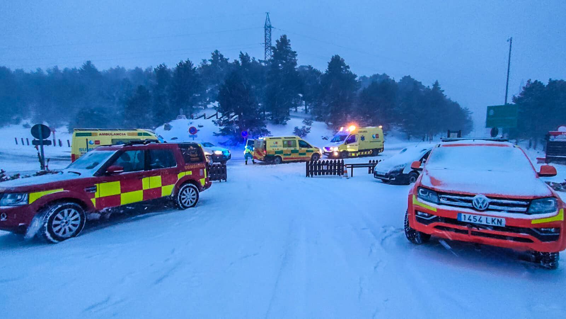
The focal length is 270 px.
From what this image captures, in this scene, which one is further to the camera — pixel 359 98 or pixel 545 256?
pixel 359 98

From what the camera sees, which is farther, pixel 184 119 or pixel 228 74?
pixel 228 74

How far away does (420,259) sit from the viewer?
390 cm

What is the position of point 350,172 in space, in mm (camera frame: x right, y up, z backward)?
(3270, -649, -13234)

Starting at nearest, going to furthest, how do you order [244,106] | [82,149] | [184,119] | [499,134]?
[82,149] → [244,106] → [184,119] → [499,134]

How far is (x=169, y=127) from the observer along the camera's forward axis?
3831cm

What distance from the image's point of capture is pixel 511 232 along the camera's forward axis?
132 inches

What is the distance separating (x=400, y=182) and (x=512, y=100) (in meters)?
50.3

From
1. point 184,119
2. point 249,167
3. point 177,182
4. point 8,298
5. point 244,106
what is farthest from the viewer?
point 184,119

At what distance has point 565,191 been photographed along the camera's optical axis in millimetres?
8789

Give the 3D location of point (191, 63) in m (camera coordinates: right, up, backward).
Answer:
(-15.32, 16.05, -45.75)

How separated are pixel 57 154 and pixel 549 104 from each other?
56265 millimetres

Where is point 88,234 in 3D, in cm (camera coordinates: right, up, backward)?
(-359, -137, -505)

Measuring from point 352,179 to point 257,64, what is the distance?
55.2m

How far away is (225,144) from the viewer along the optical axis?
33938 millimetres

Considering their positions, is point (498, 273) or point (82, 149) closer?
point (498, 273)

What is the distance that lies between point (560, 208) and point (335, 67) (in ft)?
148

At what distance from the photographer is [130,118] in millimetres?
39562

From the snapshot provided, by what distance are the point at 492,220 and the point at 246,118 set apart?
30100 mm

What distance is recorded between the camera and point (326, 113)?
41.8 meters

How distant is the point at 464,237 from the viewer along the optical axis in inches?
140

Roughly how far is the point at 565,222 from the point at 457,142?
2.44m

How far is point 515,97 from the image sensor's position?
43.8m
